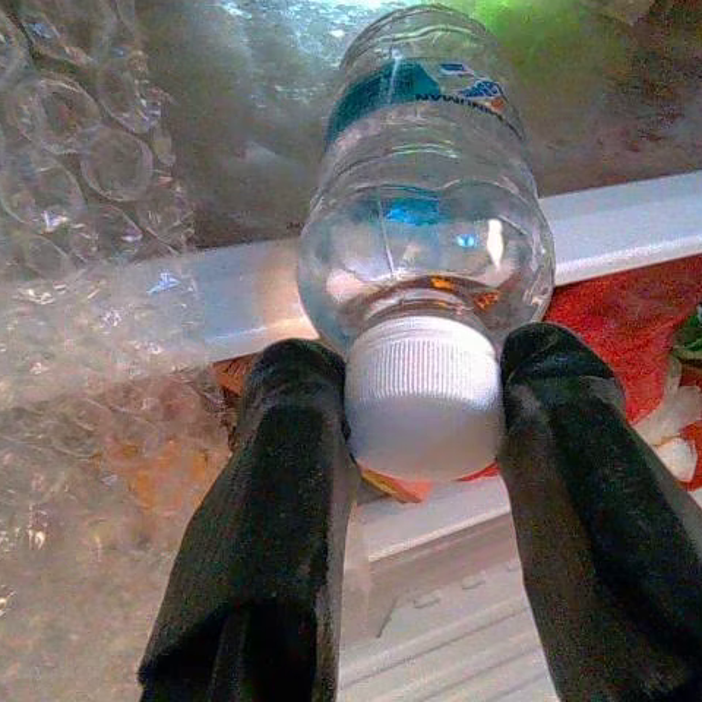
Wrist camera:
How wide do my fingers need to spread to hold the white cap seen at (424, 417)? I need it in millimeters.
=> 23
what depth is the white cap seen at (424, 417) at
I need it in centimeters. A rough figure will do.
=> 9
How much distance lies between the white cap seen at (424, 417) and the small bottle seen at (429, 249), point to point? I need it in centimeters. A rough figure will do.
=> 4
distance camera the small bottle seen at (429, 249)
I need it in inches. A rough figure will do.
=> 4
